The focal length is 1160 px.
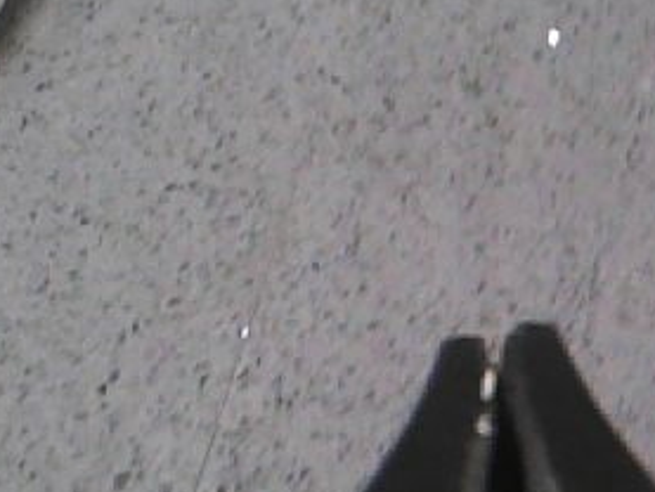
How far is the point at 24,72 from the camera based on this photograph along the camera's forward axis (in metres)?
0.339

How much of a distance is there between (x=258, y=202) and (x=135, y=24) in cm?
7.4

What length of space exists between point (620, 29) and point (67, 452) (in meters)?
0.198

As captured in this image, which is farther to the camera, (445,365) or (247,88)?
(247,88)

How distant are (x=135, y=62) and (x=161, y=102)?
1.7 cm

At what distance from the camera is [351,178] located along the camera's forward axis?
0.319 metres

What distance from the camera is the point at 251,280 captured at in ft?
0.990

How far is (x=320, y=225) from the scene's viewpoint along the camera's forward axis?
1.019ft

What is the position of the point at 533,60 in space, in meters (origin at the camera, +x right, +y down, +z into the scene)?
(0.061, -0.055, 0.342)

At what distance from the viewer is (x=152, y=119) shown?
1.080ft

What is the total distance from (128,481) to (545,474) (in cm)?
20.0

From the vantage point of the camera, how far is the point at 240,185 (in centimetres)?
31.8

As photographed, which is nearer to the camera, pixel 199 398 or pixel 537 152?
pixel 199 398

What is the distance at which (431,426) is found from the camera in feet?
0.313

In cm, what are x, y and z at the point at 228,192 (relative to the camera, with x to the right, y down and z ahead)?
(-2.6, -1.4, 31.6)

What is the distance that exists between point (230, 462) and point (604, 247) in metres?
0.110

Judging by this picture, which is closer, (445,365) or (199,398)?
(445,365)

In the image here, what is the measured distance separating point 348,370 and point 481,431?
195 millimetres

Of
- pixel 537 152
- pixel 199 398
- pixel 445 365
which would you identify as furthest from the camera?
pixel 537 152

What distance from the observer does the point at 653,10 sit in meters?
0.355

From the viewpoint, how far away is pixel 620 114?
33.1 centimetres

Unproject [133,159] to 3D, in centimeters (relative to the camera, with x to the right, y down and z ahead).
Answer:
(-5.1, -2.4, 32.2)

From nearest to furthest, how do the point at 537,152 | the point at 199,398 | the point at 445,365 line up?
1. the point at 445,365
2. the point at 199,398
3. the point at 537,152
